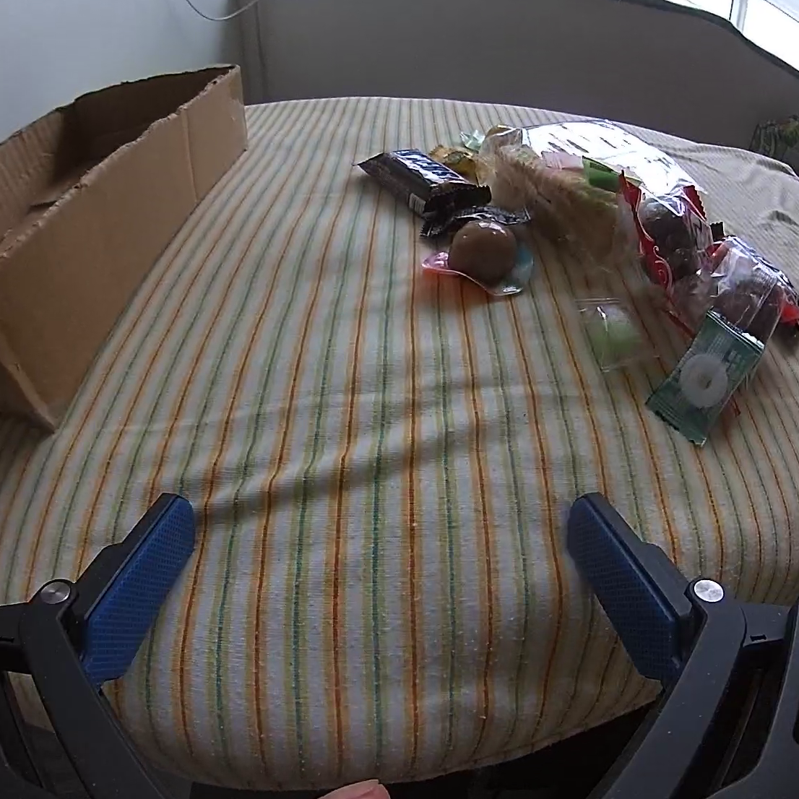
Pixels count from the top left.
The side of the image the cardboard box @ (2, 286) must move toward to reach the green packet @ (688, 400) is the right.
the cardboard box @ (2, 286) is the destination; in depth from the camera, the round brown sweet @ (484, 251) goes closer
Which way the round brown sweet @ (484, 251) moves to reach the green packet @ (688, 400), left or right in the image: right.
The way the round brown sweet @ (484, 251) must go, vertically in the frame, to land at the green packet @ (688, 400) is down.
